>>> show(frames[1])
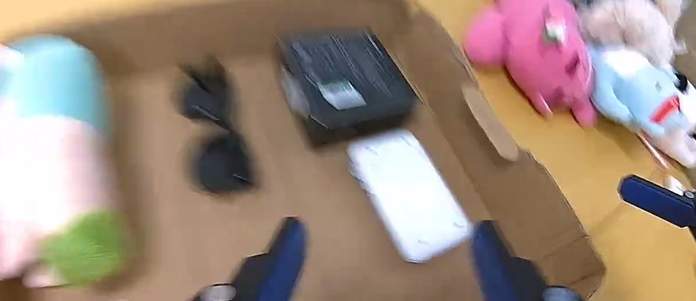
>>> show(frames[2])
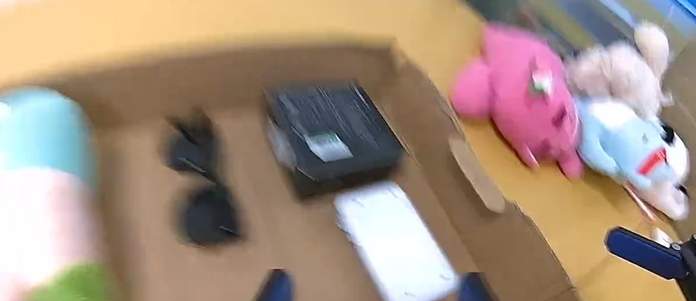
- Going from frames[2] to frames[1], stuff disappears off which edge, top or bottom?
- Top
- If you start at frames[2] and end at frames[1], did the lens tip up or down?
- Down
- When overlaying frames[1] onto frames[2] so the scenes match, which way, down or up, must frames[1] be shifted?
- Down
